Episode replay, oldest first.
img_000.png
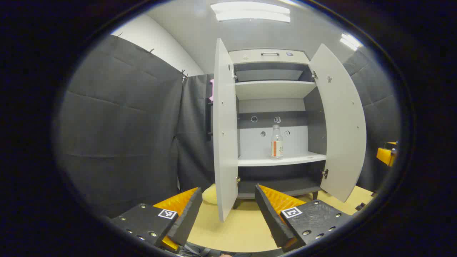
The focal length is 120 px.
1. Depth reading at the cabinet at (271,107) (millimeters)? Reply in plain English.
The camera is separated from the cabinet at (271,107) by 778mm.
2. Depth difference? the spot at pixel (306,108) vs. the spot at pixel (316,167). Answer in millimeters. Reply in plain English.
The depth of the spot at pixel (306,108) exceeds that of the spot at pixel (316,167) by 169mm.
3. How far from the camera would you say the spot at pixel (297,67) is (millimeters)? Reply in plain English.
The spot at pixel (297,67) has a depth from the camera of 551mm.
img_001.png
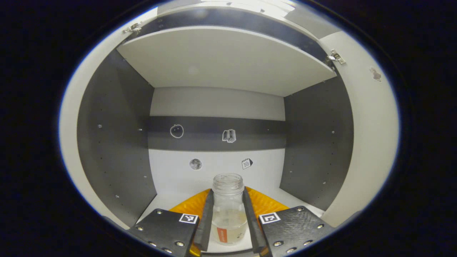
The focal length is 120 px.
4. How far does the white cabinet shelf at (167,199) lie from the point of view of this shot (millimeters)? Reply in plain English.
The white cabinet shelf at (167,199) lies at roughly 297mm from the camera.
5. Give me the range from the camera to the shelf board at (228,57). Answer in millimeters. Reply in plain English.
Relative to the camera, the shelf board at (228,57) sits at a depth of 203mm.
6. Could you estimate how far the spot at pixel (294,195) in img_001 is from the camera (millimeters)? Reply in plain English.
The photo places the spot at pixel (294,195) in img_001 at a depth of 311mm.
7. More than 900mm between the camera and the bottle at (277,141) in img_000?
No
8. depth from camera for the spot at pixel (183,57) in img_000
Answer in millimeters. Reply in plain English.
The depth of the spot at pixel (183,57) in img_000 is 2155mm.
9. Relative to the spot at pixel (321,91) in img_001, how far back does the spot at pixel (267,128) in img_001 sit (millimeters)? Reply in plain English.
The depth of the spot at pixel (267,128) in img_001 exceeds that of the spot at pixel (321,91) in img_001 by 152mm.
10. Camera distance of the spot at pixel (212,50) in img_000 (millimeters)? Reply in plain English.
Measured from the camera, the spot at pixel (212,50) in img_000 is 2341mm away.
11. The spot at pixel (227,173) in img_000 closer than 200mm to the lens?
No
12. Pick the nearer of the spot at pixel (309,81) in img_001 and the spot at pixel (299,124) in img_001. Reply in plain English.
Of the spot at pixel (309,81) in img_001 and the spot at pixel (299,124) in img_001, the camera is closer to the spot at pixel (309,81) in img_001.
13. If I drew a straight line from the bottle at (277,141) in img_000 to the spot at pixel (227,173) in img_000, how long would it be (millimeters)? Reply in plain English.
In the real scene, the bottle at (277,141) in img_000 and the spot at pixel (227,173) in img_000 are separated by 338mm, point to point.
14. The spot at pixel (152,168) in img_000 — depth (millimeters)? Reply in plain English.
The spot at pixel (152,168) in img_000 is at a depth of 723mm.
